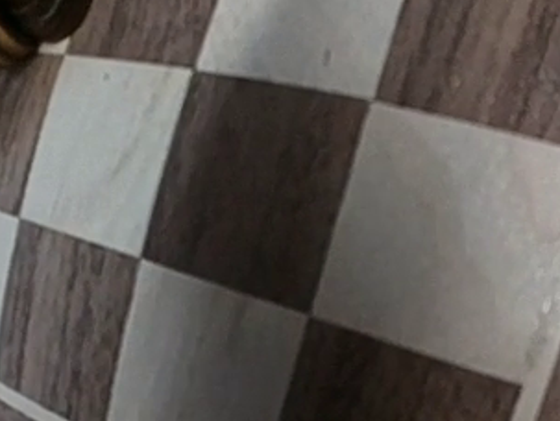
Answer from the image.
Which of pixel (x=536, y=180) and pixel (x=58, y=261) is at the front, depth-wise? pixel (x=536, y=180)
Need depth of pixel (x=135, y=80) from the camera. roughly 10.2 cm
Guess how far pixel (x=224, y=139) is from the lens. roughly 9.4 cm
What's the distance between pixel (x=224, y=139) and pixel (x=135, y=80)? roughly 2.1 cm
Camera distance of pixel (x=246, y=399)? roughly 8.7 cm
